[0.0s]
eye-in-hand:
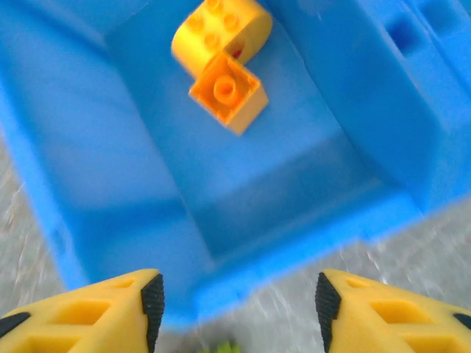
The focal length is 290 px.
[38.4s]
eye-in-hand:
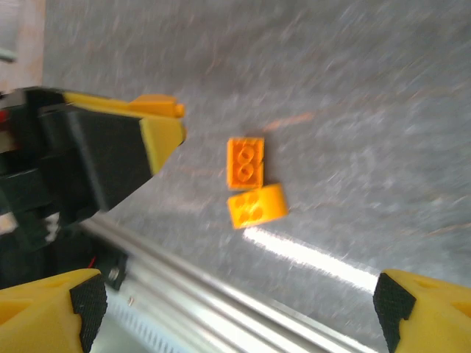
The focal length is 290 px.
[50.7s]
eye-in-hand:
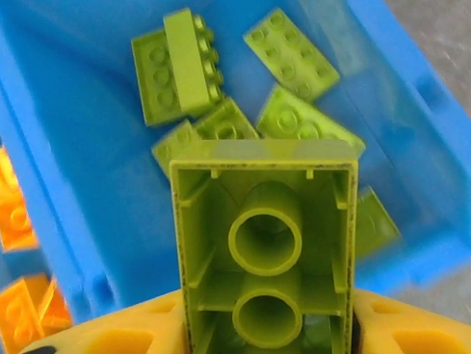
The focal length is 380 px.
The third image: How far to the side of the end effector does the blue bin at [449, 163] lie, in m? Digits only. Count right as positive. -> 0.062
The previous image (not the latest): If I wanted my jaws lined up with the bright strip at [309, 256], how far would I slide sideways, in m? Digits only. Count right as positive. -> 0.067
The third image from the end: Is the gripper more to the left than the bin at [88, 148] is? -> No
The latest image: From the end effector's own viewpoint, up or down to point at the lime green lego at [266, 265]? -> up
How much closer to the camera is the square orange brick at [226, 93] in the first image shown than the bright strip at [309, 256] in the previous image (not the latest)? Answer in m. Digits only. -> 0.100
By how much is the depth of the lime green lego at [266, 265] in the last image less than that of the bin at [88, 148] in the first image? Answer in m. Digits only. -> 0.079
